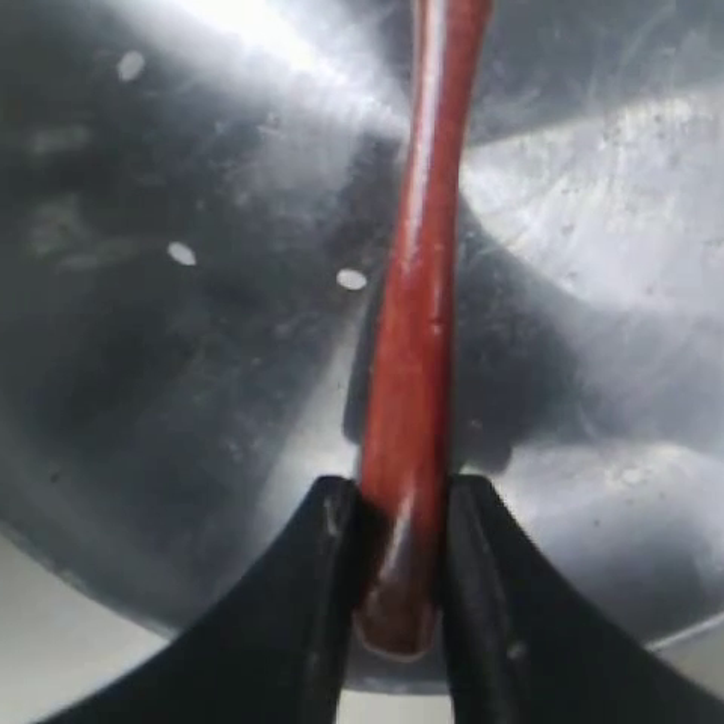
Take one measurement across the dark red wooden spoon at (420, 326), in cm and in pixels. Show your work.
Actual size ≈ 1.1 cm
Edges: (379, 323), (453, 329)
Size in the image = √((453 − 379)² + (329 − 323)²) = 74 px
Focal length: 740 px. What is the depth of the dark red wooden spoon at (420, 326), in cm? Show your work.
Distance = focal length × actual size ÷ size in the image = 740 × 1.1 ÷ 74 = 11.0 cm
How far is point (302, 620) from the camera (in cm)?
7.6
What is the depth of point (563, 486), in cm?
14.5
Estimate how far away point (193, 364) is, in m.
0.137
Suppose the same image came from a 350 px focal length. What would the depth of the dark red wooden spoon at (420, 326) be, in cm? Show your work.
Distance = focal length × actual size ÷ size in the image = 350 × 1.1 ÷ 74 = 5.2 cm
